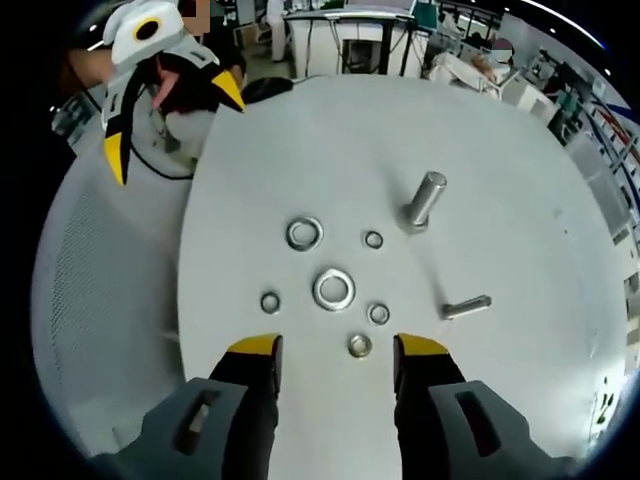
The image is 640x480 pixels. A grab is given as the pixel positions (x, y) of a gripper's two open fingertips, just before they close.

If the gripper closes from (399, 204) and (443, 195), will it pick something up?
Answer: Yes

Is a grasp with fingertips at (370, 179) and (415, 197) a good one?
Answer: No

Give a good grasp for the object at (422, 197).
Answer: [[401, 193], [444, 211]]

